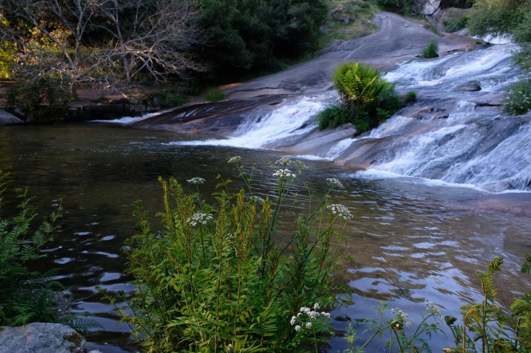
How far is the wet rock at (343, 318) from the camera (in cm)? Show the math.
Endpoints: (333, 318), (351, 318)
Physical size ~ 16.2 cm
Size in the image = 351 - 333 = 18 px
Focal length ~ 430 px
Distance from the camera = focal length * physical size / size in the image = 430 * 16.2 / 18 = 387.0 cm
